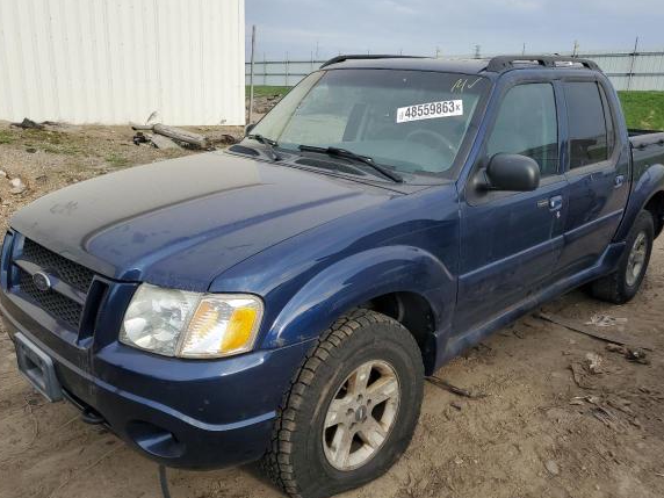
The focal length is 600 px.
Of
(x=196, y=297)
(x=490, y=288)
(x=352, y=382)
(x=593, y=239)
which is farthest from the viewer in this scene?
(x=593, y=239)

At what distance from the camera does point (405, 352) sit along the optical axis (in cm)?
261

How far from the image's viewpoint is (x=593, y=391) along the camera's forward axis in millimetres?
3554

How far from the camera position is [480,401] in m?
3.40

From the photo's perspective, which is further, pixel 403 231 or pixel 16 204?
pixel 16 204

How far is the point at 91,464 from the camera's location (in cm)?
276

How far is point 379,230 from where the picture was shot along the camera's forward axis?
2452mm

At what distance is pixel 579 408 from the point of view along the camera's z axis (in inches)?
132

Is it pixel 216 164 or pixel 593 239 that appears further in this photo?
pixel 593 239

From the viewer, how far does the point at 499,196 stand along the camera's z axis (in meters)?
3.03

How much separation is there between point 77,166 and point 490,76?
6709mm

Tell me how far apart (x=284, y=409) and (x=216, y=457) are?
0.29 metres

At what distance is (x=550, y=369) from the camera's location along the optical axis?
3.81m

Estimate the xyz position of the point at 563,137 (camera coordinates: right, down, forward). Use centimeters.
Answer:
(141, -68, 361)

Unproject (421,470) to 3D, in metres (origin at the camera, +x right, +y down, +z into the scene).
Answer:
(0.42, 1.02, 2.79)

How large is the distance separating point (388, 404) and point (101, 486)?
1288mm

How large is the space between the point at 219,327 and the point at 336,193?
0.91 metres

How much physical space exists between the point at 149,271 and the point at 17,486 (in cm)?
127

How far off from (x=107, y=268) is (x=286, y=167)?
1.23m

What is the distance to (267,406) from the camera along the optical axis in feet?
7.05

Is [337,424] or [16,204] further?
[16,204]

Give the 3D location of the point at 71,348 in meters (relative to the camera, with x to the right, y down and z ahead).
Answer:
(-0.97, 0.37, 2.25)

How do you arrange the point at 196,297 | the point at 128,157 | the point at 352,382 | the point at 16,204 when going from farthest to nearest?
the point at 128,157, the point at 16,204, the point at 352,382, the point at 196,297
